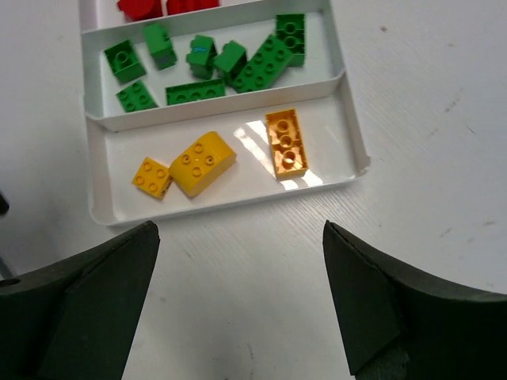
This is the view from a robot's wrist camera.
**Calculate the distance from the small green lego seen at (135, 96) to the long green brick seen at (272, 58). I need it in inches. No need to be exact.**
Just about 6 inches.

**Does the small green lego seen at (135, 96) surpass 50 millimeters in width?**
no

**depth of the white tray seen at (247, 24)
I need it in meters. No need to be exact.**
The camera is 0.35 meters from the white tray seen at (247, 24).

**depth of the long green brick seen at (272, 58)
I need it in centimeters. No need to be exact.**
Its depth is about 31 centimeters.

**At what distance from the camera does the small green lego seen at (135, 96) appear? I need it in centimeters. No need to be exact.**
32 centimeters.

